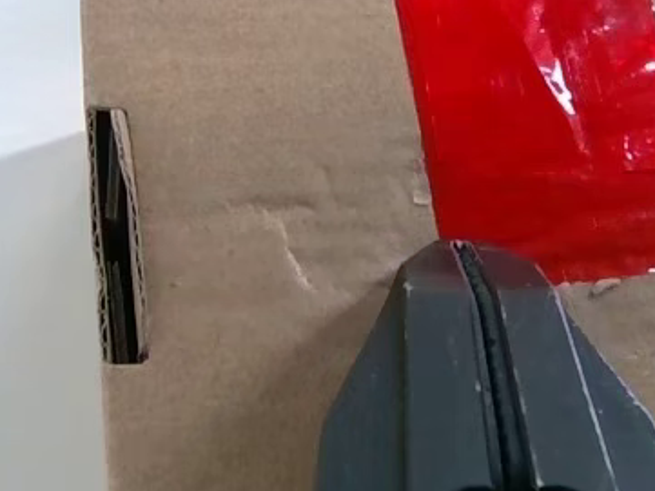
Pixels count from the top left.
The straight-line distance between the tape located at [550, 93] and point [623, 96] is 1.4cm.
From where the picture was taken, the tape located at [550, 93] is about 11.3cm away.
distance from point [365, 75] to point [265, 482] is roughly 6.0cm
